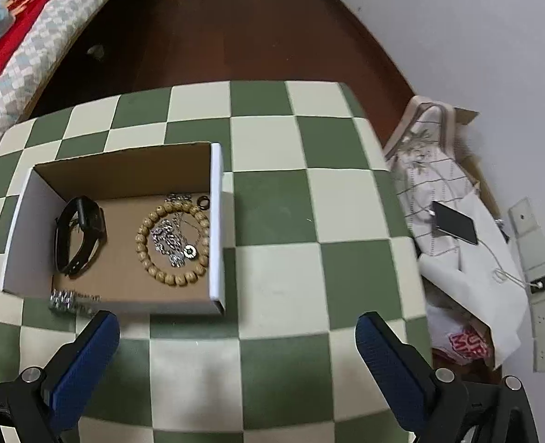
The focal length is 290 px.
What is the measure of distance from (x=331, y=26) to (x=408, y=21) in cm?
57.3

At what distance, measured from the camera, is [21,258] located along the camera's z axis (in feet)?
0.558

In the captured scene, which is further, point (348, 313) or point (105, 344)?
point (348, 313)

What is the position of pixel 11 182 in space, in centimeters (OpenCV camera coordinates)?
(-34.3, -5.8, 25.8)

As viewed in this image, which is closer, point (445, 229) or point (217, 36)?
point (445, 229)

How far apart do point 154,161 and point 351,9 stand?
1704mm

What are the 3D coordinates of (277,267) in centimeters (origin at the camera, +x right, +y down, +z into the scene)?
(0.5, 4.0, 24.8)

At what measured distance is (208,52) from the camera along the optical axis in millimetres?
1084

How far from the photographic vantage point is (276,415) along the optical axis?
0.194 meters

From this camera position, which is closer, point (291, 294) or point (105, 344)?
point (105, 344)

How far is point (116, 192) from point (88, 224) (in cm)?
4.6

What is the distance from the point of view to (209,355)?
0.210m

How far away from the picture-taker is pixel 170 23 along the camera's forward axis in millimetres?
1218

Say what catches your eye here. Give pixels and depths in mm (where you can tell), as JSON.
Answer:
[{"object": "open cardboard box", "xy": [217, 233], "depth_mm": 180}, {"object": "phone", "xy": [454, 223], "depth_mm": 570}, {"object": "small dark ring", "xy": [203, 201]}, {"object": "green-and-white checked table", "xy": [285, 214], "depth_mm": 270}, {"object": "wooden bead bracelet", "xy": [174, 274]}, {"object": "silver chain", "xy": [170, 239]}]

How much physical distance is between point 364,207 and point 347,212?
0.021 metres

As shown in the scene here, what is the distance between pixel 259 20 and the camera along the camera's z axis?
1262 millimetres

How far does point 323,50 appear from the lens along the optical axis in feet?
3.830

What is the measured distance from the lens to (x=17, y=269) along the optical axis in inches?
6.42
